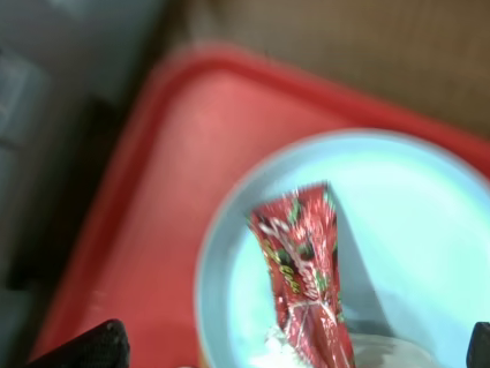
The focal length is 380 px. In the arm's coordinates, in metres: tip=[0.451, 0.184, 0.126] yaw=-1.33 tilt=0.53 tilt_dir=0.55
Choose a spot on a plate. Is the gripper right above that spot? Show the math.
Plate: at (441, 272)
Where the gripper would land: (334, 280)
Error right in the image ≈ 0.059 m
Error up in the image ≈ 0.004 m
Image right, in the arm's axes = (cos(yaw), sin(yaw)) = (cos(-1.33), sin(-1.33)) = (0.238, -0.971)
Image up, in the arm's axes = (-sin(yaw), cos(yaw)) = (0.971, 0.238)
Move = error right × image right + error up × image up = 0.059 × (0.238, -0.971) + 0.004 × (0.971, 0.238) = (0.018, -0.056) m
Goal = tip + move = (0.451, 0.184) + (0.018, -0.056) = (0.469, 0.128) m
Length of the move = √(0.018² + (-0.056)²) = 0.059 m
Lined up (within 0.02 m)? 0.059 ≥ 0.02, so no
